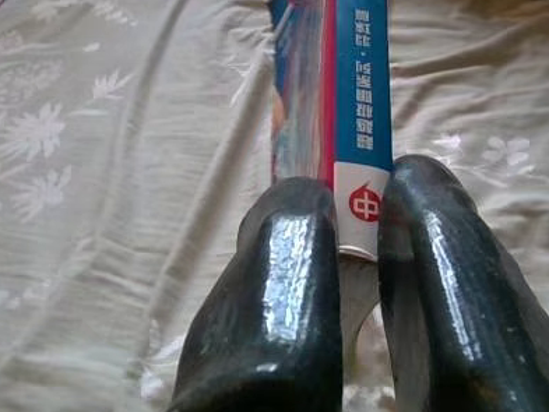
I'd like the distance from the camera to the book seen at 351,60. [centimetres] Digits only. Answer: 10.7
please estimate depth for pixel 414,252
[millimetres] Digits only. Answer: 71
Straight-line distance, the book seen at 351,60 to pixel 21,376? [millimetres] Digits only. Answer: 439
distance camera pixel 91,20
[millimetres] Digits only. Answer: 844
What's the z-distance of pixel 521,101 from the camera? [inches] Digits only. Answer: 22.4
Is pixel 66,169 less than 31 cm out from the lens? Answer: no
